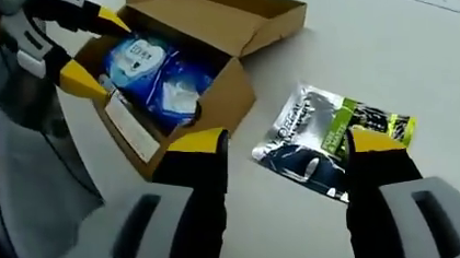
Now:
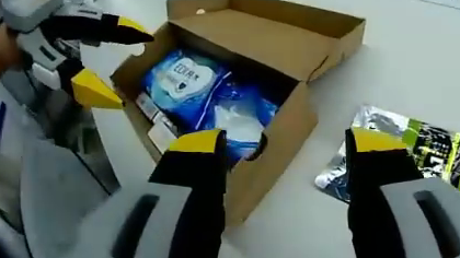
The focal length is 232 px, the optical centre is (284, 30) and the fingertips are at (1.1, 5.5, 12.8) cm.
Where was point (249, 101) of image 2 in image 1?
[192, 77]
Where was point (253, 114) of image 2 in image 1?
[194, 88]
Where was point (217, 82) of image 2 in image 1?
[166, 60]
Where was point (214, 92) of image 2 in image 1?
[163, 69]
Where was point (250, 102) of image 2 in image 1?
[193, 78]
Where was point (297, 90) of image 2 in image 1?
[230, 64]
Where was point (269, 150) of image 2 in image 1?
[205, 119]
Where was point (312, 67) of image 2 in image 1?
[243, 43]
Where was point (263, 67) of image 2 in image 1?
[205, 45]
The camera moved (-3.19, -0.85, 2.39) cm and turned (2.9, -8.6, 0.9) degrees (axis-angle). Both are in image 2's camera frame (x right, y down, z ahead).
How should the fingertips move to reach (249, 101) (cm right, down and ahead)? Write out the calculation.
Same point in image 1: (192, 77)
Lens distortion: too large to triangulate
Estimated depth ≈ 25.9 cm
Right of the camera ≈ -4.2 cm
Down from the camera ≈ 8.3 cm
From the fingertips = (right, down, depth) − fingertips = (-4.2, 8.3, 25.9) − (1.1, 5.5, 12.8) = (-5.3, 2.8, 13.1) cm
Would the fingertips close on that exact spot? no
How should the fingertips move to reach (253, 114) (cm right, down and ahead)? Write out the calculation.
Same point in image 1: (194, 88)
Lens distortion: too large to triangulate
Estimated depth ≈ 24.4 cm
Right of the camera ≈ -3.5 cm
Down from the camera ≈ 9.4 cm
From the fingertips = (right, down, depth) − fingertips = (-3.5, 9.4, 24.4) − (1.1, 5.5, 12.8) = (-4.6, 3.9, 11.6) cm
Would the fingertips close on that exact spot? no
